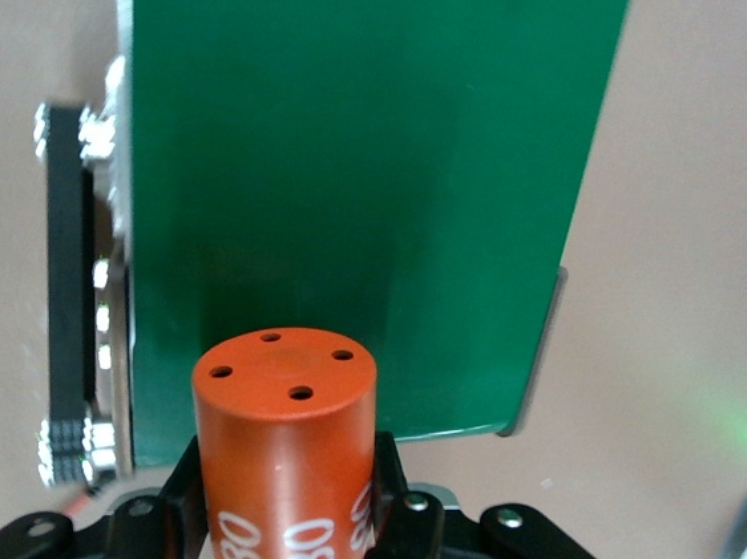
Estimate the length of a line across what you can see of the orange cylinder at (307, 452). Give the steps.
Real span ≈ 4.1 cm
Opposite edges: (200, 452), (374, 452)
Apparent span = 374 - 200 = 174 px
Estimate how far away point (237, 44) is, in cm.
13.5
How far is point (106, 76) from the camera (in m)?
0.19
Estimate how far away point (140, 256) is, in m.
0.15
